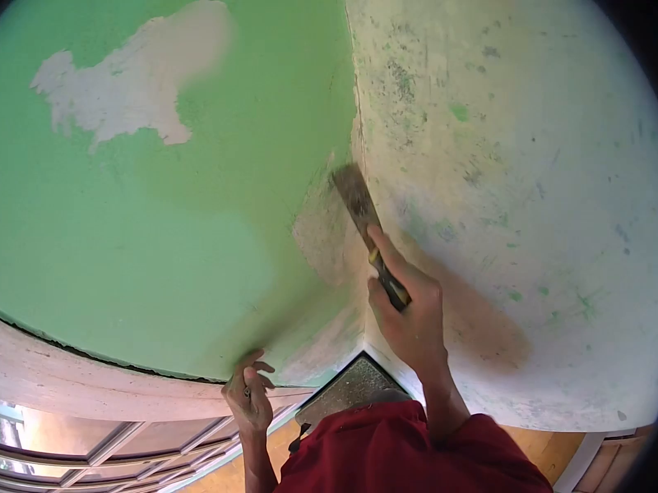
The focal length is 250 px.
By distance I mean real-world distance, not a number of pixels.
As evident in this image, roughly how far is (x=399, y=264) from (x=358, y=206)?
0.07 m

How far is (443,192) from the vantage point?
0.20 meters

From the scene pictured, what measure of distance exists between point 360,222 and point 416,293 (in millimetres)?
86

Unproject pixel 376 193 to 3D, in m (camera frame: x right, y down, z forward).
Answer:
(0.054, -0.059, 0.276)

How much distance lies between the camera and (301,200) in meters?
0.22

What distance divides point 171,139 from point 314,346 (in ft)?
1.77

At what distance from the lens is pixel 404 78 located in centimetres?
14.2

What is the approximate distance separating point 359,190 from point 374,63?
12.4cm

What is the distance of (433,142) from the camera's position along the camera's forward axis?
0.17 m

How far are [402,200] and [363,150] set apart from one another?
2.50 inches

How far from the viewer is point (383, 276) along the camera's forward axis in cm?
25.3

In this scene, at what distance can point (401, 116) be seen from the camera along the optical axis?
17.2 cm

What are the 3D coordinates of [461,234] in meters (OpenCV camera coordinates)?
(0.125, -0.012, 0.213)

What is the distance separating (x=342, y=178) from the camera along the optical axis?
231 mm

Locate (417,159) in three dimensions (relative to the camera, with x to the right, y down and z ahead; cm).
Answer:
(7.5, -7.3, 19.5)

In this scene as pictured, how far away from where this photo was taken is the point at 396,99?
162 millimetres

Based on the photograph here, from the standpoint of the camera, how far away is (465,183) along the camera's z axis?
17.1 cm

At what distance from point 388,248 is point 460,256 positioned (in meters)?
0.08
